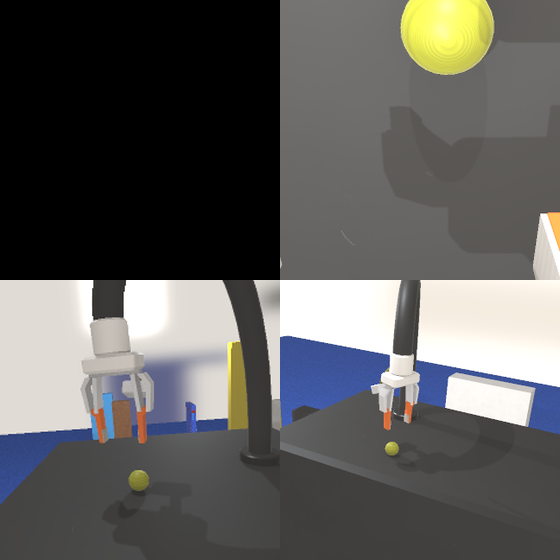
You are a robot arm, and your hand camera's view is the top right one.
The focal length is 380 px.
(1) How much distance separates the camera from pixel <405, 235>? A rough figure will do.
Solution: Pixel <405, 235> sits about 10 inches away.
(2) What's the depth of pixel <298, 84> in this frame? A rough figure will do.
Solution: Close to 8 inches.
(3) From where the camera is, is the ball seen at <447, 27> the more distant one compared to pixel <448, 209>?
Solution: No.
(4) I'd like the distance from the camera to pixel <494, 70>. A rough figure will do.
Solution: About 7 inches.
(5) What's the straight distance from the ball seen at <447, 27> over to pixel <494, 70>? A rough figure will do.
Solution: Around 2 inches.
